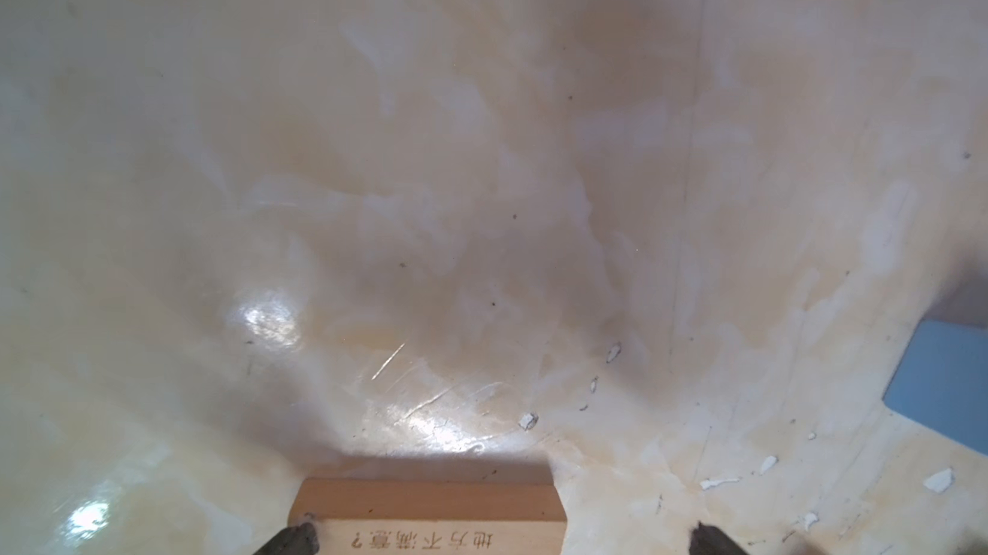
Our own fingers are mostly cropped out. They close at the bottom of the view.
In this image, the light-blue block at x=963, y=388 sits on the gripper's right.
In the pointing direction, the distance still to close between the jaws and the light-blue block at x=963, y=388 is 3.3 cm.
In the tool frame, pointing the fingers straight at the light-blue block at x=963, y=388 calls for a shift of 13.6 cm right and 2.0 cm up.
